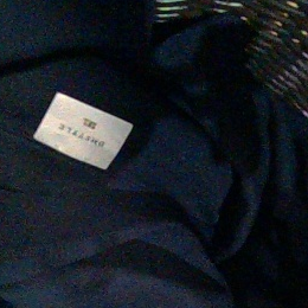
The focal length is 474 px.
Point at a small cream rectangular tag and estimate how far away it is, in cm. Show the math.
Pixel: (83, 129)
Edges: (44, 115), (121, 149)
Span in the image = √((121 − 44)² + (149 − 115)²) = 84 px
Physical span ≈ 3.7 cm
Distance = focal length × physical span / span in the image = 474 × 3.7 / 84 = 20.9 cm
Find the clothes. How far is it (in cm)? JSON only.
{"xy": [130, 286], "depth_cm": 20.3}
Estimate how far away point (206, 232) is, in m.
0.248
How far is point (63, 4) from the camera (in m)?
0.177
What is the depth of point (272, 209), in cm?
26.2
